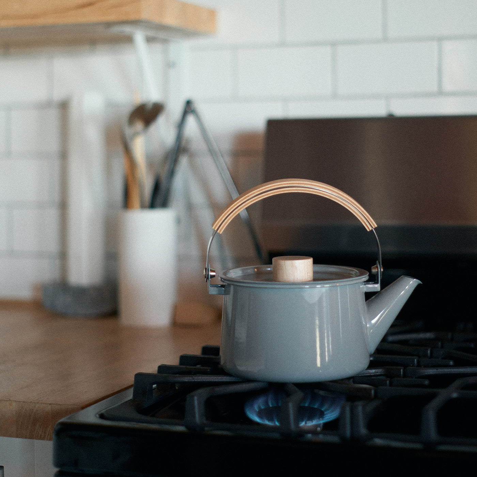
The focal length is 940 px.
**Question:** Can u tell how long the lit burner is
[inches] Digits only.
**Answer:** 4.0

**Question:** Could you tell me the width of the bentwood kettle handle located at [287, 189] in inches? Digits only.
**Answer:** 6.1

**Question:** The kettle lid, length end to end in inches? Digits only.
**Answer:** 6.6

